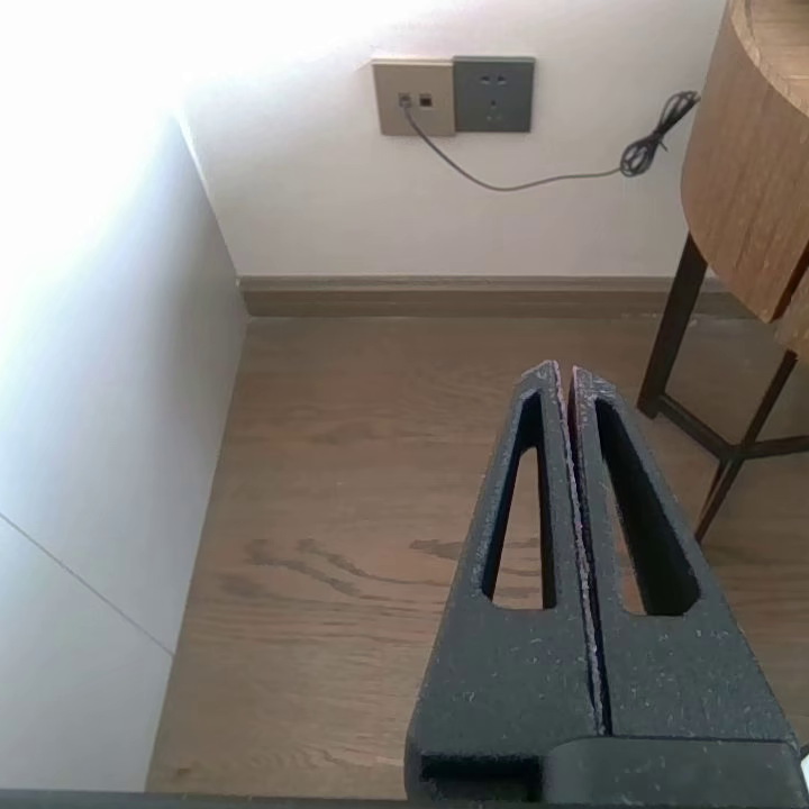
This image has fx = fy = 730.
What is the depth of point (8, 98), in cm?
53.2
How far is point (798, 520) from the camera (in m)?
0.914
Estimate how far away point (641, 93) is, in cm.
81.9
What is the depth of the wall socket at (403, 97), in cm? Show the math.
Physical span ≈ 8.5 cm
Opposite edges: (376, 97), (453, 97)
Span in the image = 453 − 376 = 77 px
Distance from the camera = focal length × physical span ÷ span in the image = 730 × 8.5 ÷ 77 = 80.6 cm
